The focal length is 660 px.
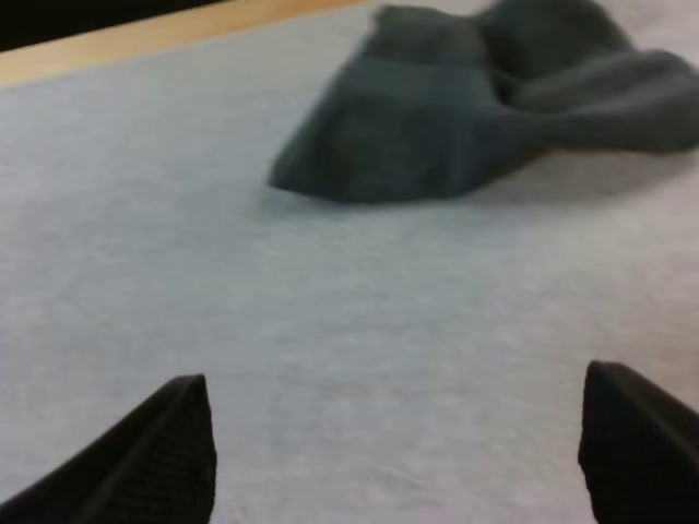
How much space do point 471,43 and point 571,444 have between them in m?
0.257

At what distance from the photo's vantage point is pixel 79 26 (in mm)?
658

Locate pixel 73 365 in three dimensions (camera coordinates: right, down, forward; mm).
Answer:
(-206, 68, 487)

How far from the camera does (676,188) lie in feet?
1.323

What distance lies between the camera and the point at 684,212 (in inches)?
15.63

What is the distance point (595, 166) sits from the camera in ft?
1.389

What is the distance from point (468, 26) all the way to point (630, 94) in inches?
4.62

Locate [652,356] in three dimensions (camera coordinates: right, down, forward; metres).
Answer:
(0.164, 0.047, 0.373)

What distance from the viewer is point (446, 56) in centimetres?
44.2

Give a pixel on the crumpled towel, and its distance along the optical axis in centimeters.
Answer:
[437,121], 44.0 centimeters

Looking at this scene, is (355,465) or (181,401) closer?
(181,401)

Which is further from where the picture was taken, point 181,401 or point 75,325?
point 75,325

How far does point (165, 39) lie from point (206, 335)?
28.7 centimetres

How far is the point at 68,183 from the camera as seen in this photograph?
1.826 ft

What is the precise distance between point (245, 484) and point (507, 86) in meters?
0.296

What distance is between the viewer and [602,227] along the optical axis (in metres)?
0.408

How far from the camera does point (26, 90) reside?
61.6cm
